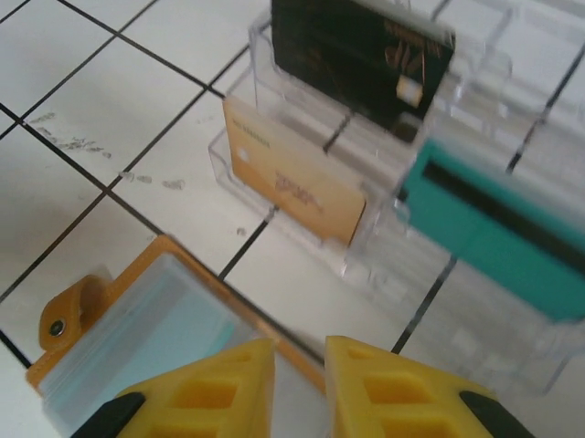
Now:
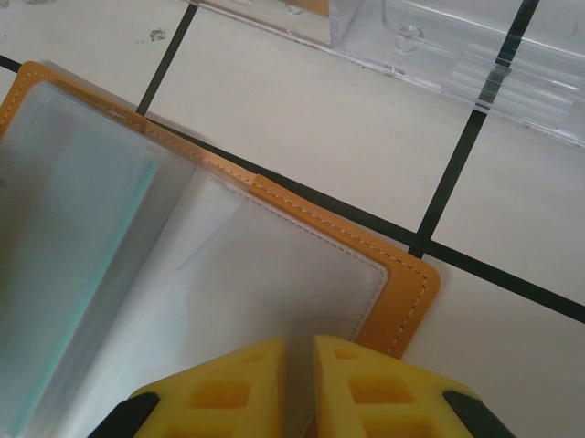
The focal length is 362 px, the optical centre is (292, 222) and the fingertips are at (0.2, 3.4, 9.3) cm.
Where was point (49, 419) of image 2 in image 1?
out of view
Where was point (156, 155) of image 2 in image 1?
[233, 320]
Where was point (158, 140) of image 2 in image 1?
[235, 310]
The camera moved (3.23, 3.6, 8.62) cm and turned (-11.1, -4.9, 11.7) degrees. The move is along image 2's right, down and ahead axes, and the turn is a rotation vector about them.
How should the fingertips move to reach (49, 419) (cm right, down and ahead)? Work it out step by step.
Same point in image 1: out of view, so can't triangulate
Depth by eye ≈ 10.5 cm
Right of the camera = (x - centre x) × depth / focal length = (49 - 292) × 10.5 / 362 = -7.0 cm
Down from the camera = (y - centre y) × depth / focal length = (419 - 222) × 10.5 / 362 = 5.7 cm
From the fingertips = (right, down, depth) - fingertips = (-7.0, 5.7, 10.5) - (0.2, 3.4, 9.3) = (-7.2, 2.3, 1.2) cm
Is that point where the fingertips would close? no
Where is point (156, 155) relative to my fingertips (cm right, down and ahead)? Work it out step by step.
Same point in image 1: (233, 320)
Lens distortion: small
With the camera's turn undone = (233, 320) rotated by (11.1, 4.9, -11.7) degrees = (279, 254)
Shift in x = 279 - 156 = 123 px
Pixels from centre = 279 - 292 = -13 px
Depth = (focal length × move right - pixels from centre × move ahead) / shift = (362 × 3.23 - (-13) × 8.62) / 123 = (1169.26 - (-112.06)) / 123 = 1281.32 / 123 = 10.4 cm
Right of the camera = (x - centre x) × depth / focal length = (156 - 292) × 10.4 / 362 = -3.9 cm
Down from the camera = (y - centre y) × depth / focal length = (155 - 222) × 10.4 / 362 = -1.9 cm
From the fingertips = (right, down, depth) - fingertips = (-3.9, -1.9, 10.4) - (0.2, 3.4, 9.3) = (-4.1, -5.3, 1.1) cm
Is that point where the fingertips would close? no
